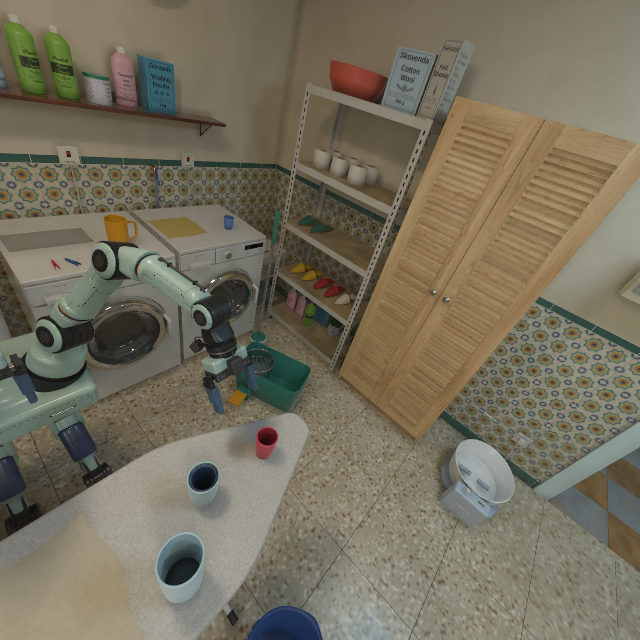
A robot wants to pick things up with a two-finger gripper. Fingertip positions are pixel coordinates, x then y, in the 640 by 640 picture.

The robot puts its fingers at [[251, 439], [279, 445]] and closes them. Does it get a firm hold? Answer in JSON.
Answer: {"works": true}

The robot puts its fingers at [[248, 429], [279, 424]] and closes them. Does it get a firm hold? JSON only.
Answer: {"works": false, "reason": "slips"}

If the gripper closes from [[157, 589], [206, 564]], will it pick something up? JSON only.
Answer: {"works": true}

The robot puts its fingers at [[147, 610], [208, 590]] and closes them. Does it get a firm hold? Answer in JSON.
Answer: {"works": false, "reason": "slips"}

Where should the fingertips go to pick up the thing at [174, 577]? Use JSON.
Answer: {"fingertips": [[157, 591], [207, 566]]}

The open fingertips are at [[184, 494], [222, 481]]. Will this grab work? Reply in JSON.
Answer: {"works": true}

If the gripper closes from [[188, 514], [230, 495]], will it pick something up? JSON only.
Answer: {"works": false, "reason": "slips"}

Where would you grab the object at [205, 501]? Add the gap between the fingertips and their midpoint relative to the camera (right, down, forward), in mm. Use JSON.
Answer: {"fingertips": [[181, 486], [223, 479]], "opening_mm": 89, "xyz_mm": [-264, 368, 671]}

